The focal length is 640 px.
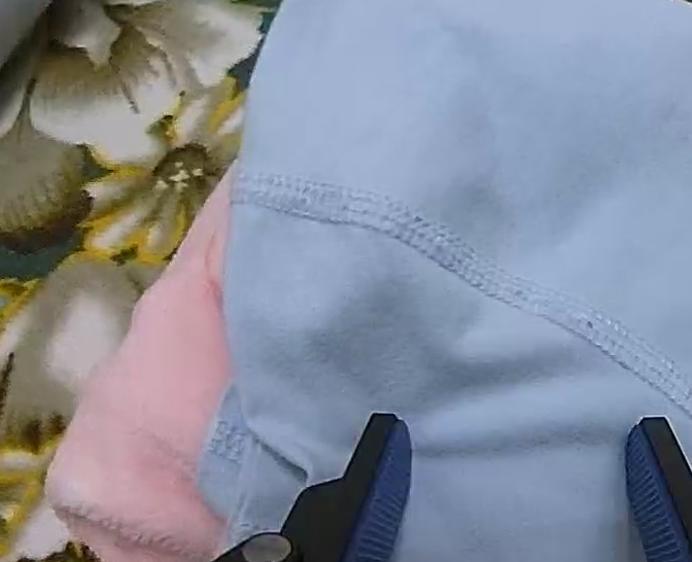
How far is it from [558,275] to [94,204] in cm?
17.8

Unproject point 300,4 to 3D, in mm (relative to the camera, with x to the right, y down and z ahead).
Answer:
(-12, -60, 130)

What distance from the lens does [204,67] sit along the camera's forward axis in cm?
25.5

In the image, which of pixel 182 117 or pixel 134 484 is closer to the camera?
pixel 134 484

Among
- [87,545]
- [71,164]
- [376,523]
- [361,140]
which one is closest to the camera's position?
[376,523]

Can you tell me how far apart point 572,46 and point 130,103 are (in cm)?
18.4

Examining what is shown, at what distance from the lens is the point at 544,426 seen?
104 millimetres

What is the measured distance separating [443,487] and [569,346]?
3.4 cm

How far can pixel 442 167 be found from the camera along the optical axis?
4.38 inches

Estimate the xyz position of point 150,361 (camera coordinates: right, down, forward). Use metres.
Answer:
(-0.045, 0.018, 0.137)

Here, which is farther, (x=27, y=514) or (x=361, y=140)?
(x=27, y=514)

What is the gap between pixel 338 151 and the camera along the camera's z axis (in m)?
0.111

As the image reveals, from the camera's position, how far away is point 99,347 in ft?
0.661

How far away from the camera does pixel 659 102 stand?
0.127m

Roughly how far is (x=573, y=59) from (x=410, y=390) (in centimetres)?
8.0

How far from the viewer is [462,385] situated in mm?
106

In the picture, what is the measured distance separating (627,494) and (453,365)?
0.040 meters

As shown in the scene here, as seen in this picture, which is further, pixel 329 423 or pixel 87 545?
pixel 87 545

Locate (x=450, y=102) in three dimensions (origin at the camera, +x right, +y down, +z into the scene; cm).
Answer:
(1.9, -3.4, 11.7)

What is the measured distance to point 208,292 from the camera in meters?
0.141

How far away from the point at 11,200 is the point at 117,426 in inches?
5.21

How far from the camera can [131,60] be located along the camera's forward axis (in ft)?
0.833

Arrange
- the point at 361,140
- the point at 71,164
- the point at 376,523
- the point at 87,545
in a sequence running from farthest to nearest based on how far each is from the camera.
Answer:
1. the point at 71,164
2. the point at 87,545
3. the point at 361,140
4. the point at 376,523
